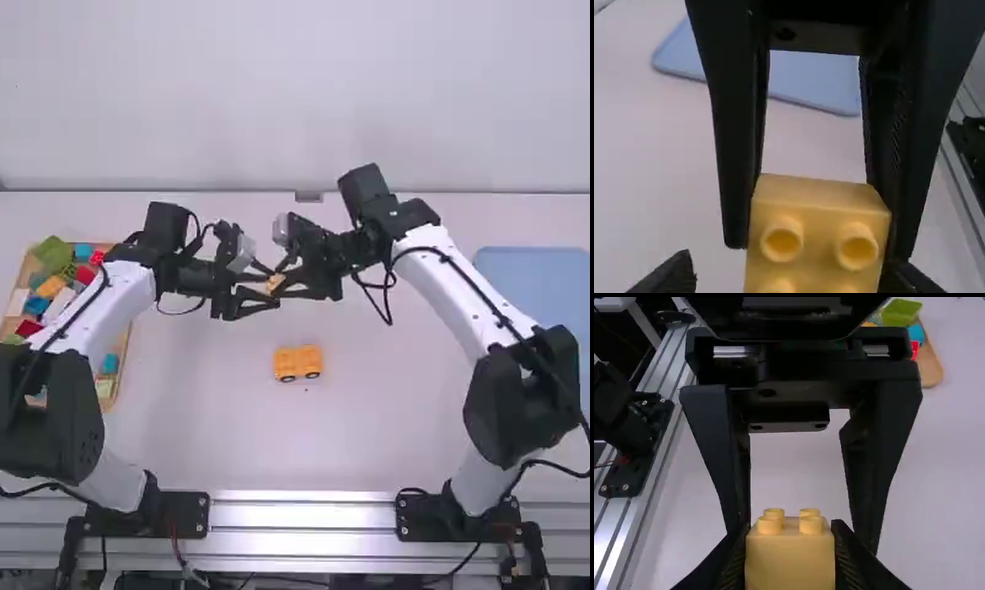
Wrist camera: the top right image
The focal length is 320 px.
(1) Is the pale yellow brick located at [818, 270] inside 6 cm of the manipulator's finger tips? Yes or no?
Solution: Yes.
